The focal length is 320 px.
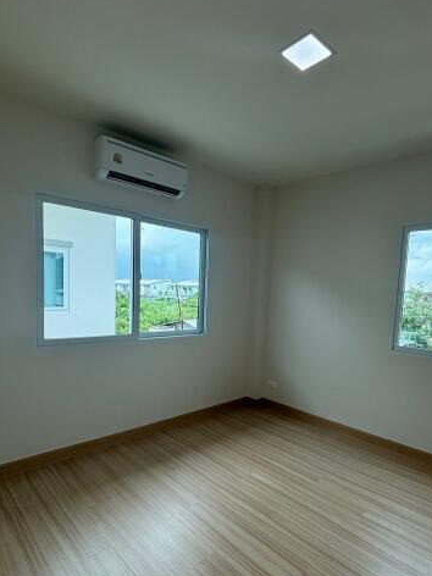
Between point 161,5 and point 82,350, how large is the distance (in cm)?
230

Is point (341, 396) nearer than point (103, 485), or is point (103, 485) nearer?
point (103, 485)

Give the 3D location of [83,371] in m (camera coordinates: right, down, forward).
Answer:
(-1.12, 0.73, 2.73)

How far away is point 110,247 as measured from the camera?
2991mm

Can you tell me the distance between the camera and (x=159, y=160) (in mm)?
2988

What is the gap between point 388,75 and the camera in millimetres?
1979

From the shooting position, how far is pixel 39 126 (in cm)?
259

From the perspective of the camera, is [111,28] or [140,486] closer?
[111,28]

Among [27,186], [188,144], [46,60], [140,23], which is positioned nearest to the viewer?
[140,23]

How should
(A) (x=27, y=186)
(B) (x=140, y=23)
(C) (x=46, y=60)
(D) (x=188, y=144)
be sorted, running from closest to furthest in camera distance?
(B) (x=140, y=23) → (C) (x=46, y=60) → (A) (x=27, y=186) → (D) (x=188, y=144)

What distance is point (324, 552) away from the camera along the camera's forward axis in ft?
5.29

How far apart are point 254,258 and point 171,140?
1686 mm

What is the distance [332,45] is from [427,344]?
2.41 metres

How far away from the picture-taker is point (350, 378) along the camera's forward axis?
3.21 m

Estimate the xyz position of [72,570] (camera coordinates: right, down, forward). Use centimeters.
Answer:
(-72, 142, 149)

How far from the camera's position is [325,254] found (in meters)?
3.55

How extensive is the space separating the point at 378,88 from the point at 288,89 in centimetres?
55

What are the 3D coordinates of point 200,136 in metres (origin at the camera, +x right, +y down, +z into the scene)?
(-0.12, -1.26, 2.94)

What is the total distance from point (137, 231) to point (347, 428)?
9.46 feet

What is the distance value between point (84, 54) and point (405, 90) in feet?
6.32

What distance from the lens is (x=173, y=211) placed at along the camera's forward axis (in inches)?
132

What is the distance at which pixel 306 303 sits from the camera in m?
3.67

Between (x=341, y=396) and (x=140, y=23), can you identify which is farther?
(x=341, y=396)
